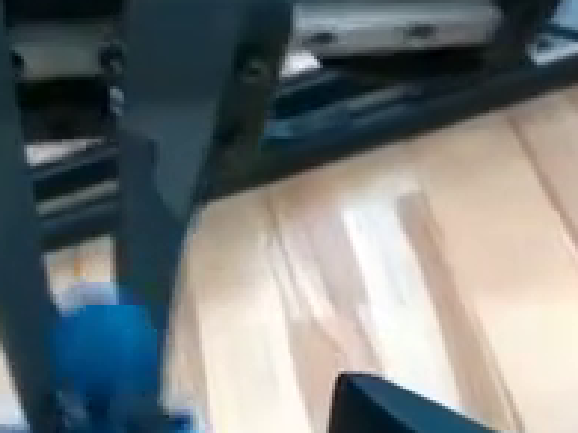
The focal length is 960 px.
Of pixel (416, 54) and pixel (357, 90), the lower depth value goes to pixel (416, 54).
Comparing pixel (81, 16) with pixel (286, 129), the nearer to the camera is pixel (81, 16).
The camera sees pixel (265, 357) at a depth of 0.491 m.
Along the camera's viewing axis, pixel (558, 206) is 0.520 m out.
